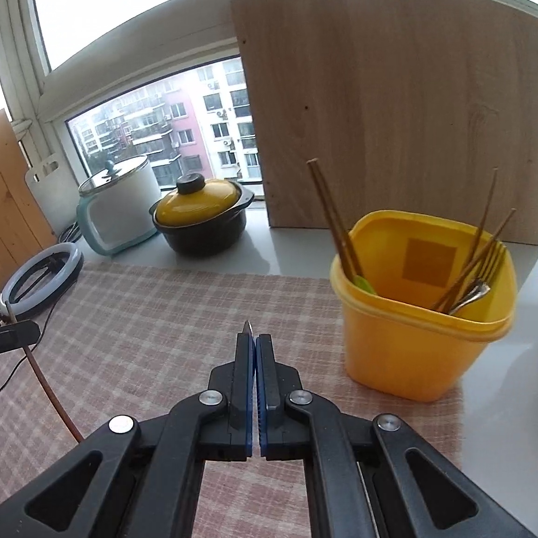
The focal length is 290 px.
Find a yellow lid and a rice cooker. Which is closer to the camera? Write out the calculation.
Yellow lid: pixel (195, 201), depth ≈ 44.4 cm
Rice cooker: pixel (115, 220), depth ≈ 51.8 cm
Depths: 44.4 < 51.8
Closer: yellow lid
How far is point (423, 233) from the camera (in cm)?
22.3
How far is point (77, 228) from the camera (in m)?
0.705
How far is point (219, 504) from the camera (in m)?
0.189
